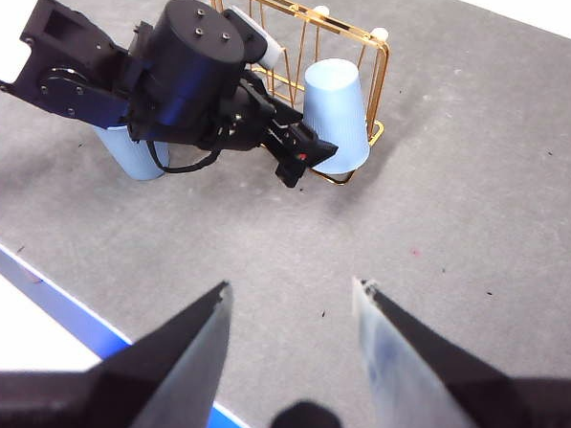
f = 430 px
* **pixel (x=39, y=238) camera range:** 50.0 cm
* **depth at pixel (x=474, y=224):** 51.4 cm
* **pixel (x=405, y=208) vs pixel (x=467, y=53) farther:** Pixel (x=467, y=53)
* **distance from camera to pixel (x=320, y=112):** 44.4 cm
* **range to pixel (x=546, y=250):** 49.5 cm
